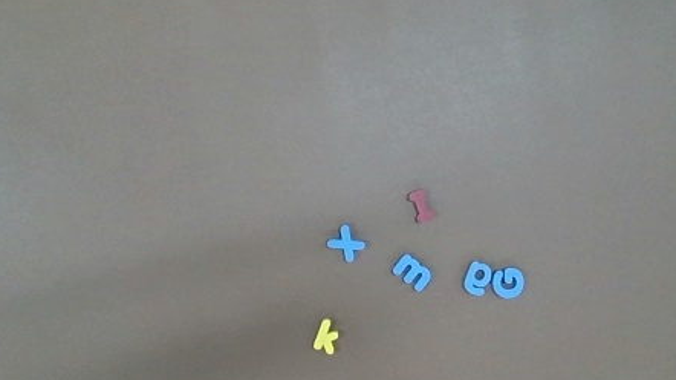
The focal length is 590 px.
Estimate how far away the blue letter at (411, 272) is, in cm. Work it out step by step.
Physical size ≈ 3.9 cm
Opposite edges: (397, 261), (428, 284)
Apparent size = √((428 - 397)² + (284 - 261)²) = 39 px
Distance = focal length × physical size / apparent size = 590 × 3.9 / 39 = 59.0 cm
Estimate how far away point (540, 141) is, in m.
0.58
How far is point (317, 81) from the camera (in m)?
0.58
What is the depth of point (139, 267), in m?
0.60
